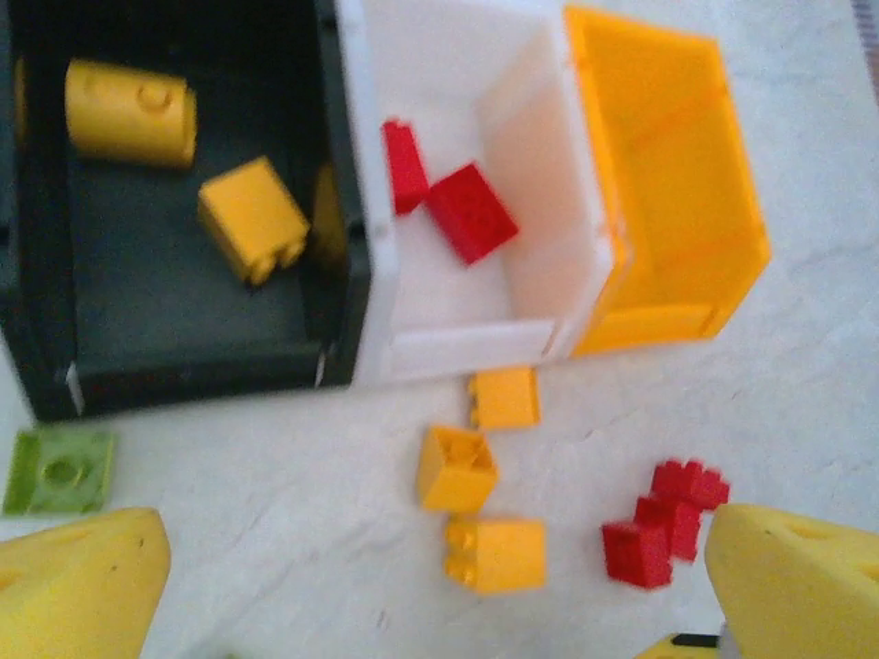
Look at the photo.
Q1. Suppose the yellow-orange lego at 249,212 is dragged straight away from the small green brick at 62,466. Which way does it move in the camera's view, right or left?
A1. right

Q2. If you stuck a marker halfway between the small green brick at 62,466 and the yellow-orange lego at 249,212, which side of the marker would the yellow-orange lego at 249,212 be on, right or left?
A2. right

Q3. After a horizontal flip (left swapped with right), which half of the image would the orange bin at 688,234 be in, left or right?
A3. left

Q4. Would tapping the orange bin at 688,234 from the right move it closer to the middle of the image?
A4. yes

